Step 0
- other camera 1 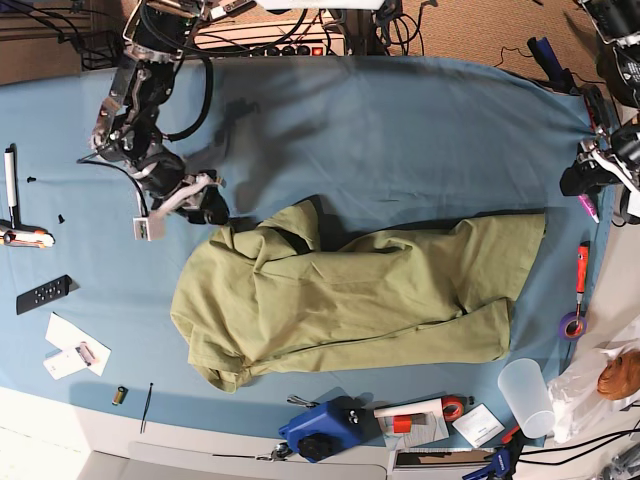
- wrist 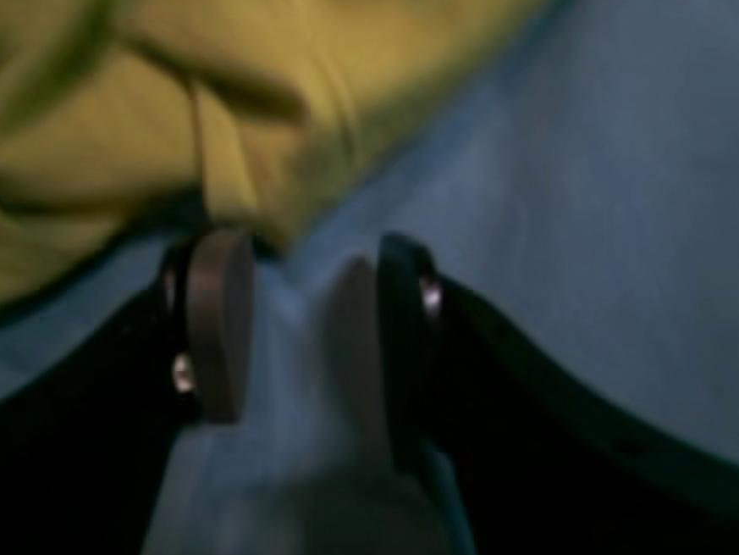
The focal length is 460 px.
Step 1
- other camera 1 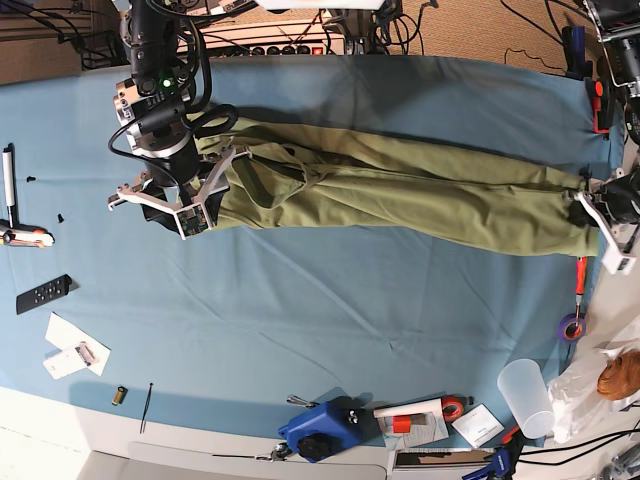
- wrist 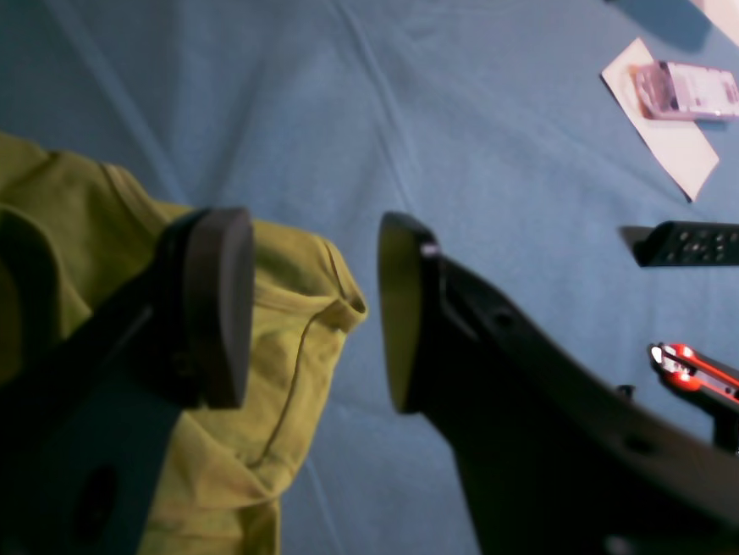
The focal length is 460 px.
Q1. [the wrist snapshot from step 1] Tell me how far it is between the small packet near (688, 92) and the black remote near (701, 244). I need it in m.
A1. 0.140 meters

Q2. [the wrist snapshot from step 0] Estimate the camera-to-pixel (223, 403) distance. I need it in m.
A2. 0.092 meters

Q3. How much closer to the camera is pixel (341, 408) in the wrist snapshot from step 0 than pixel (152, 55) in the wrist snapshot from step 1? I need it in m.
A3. 0.104 meters

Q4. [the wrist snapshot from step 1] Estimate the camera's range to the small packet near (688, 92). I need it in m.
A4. 0.445 meters

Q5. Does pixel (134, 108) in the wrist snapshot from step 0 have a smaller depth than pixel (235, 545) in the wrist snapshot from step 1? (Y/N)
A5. Y

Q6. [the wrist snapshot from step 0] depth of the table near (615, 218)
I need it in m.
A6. 0.106 meters

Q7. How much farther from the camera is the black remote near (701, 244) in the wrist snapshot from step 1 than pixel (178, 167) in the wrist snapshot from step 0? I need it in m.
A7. 0.292 meters

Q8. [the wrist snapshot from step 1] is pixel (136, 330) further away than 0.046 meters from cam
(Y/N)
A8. Y

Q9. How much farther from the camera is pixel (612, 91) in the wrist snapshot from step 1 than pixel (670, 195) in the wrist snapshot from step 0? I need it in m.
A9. 0.314 meters

